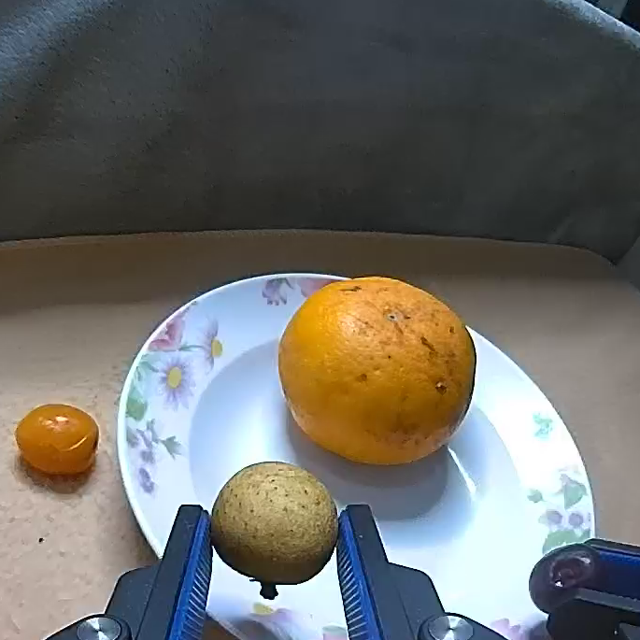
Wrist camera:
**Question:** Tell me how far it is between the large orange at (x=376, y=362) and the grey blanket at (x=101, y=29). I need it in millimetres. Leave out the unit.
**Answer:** 155

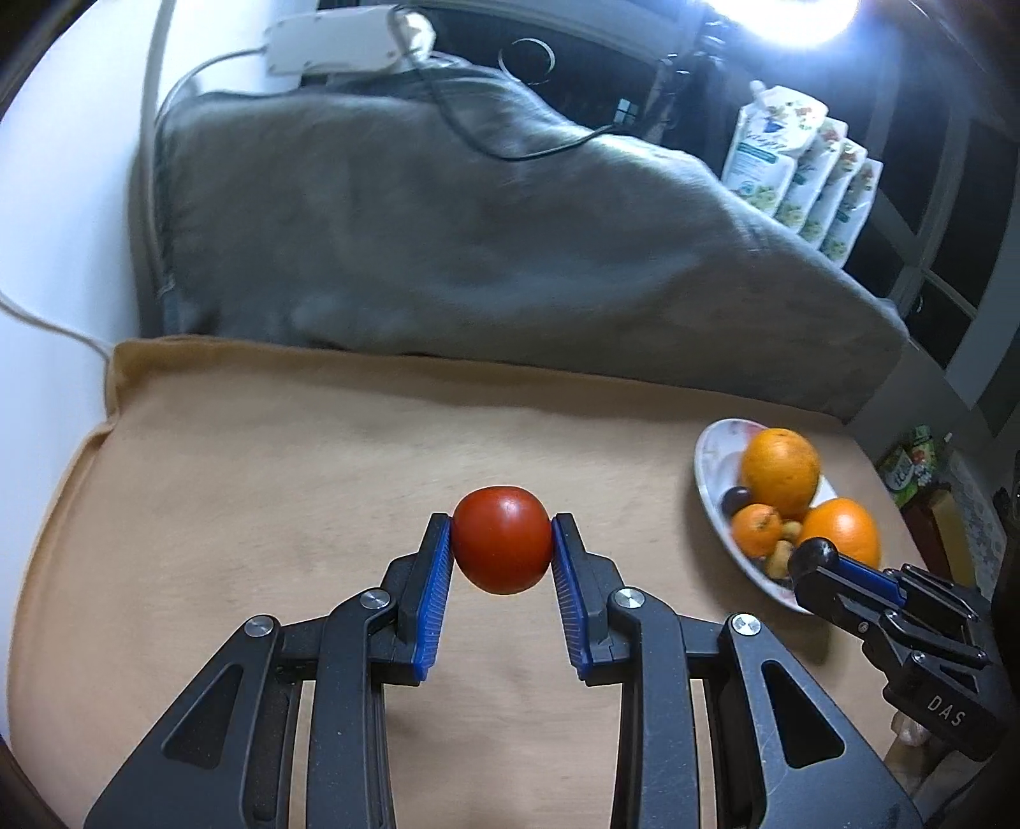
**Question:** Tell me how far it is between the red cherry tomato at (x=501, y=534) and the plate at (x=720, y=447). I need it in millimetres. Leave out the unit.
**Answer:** 238

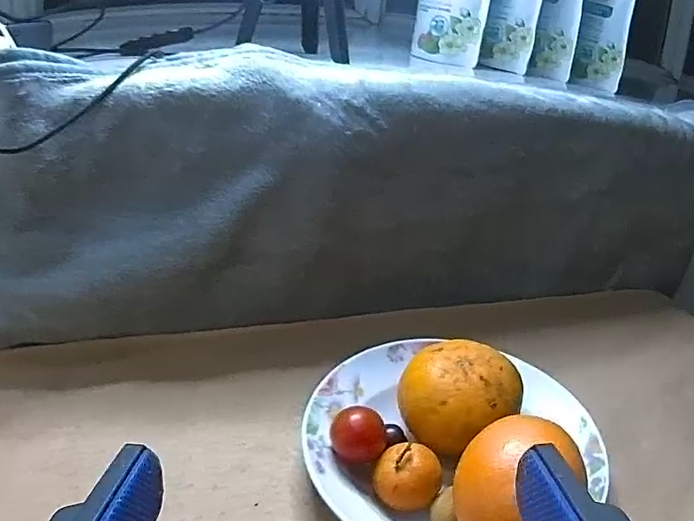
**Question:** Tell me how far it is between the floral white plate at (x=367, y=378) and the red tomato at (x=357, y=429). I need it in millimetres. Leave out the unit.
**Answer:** 64

